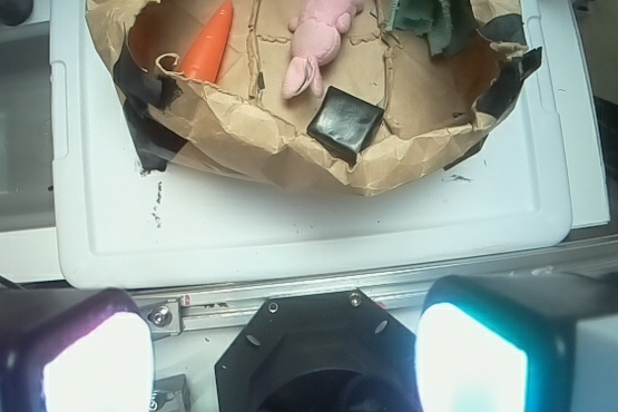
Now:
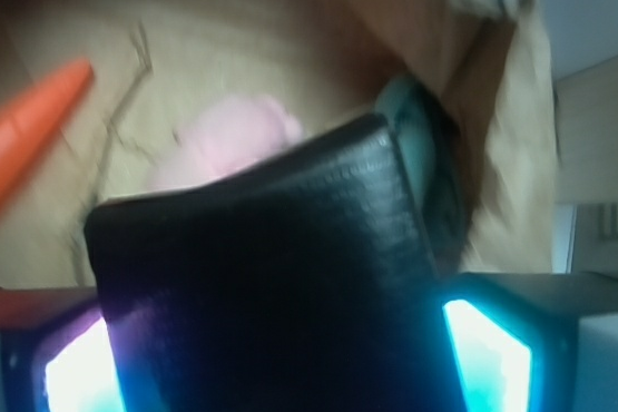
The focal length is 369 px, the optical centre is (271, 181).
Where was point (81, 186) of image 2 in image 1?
[252, 67]
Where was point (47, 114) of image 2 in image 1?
[221, 33]
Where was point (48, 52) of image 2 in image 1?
[204, 5]
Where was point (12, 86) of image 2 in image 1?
[192, 30]
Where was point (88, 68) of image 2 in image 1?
[231, 3]
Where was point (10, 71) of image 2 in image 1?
[187, 23]
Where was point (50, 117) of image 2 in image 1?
[223, 35]
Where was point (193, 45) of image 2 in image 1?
out of view
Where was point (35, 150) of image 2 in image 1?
[220, 57]
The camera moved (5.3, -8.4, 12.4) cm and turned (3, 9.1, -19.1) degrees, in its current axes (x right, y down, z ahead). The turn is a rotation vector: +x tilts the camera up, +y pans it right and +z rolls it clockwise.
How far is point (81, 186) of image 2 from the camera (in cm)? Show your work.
Match in image 1: (252, 67)
Lens distortion: small
Corrected for the turn = (252, 67) rotated by (-3, -9.1, 19.1) degrees = (230, 77)
Parallax in x = 230 − 81 = 149 px
Pixels from centre = 230 − 271 = -41 px
Depth = (focal length × move right − pixels from centre × move ahead) ÷ parallax = (369 × 5.3 − (-41) × 12.4) ÷ 149 = (1955.7 − (-508.4)) ÷ 149 = 2464.1 ÷ 149 = 16.5 cm
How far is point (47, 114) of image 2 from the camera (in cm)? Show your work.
Match in image 1: (221, 33)
Lens distortion: too large to triangulate
Depth by eye ≈ 15.8 cm
